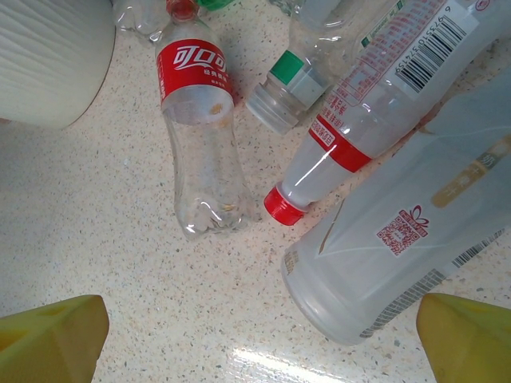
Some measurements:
<question>how far from the barcode label at (453,24) are the gripper tips right now
A rough figure will do.</question>
<answer>17 cm</answer>
